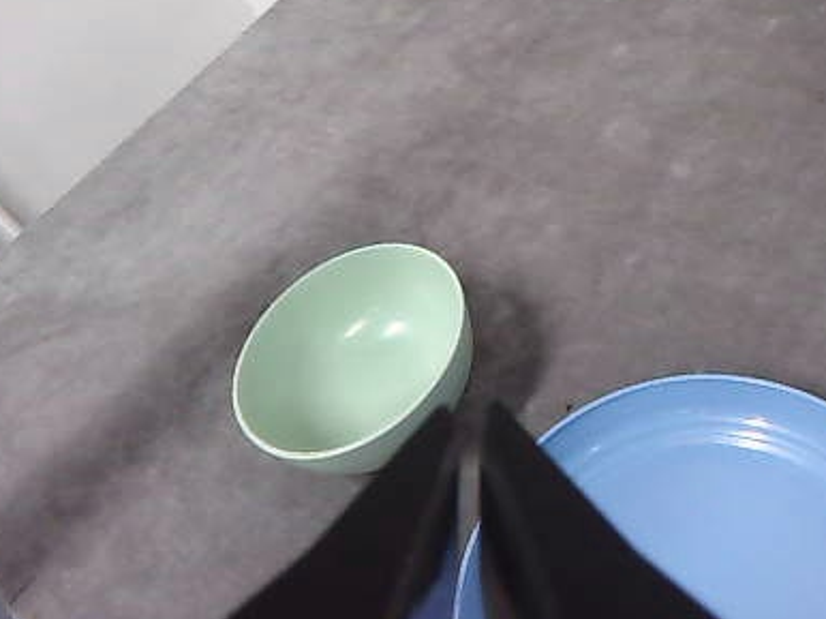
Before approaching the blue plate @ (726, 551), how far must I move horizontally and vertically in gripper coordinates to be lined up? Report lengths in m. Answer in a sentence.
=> It's 0.110 m to the right and 0.211 m down in the gripper's frame.
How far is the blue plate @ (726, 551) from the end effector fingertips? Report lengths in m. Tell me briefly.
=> Close to 0.326 m.
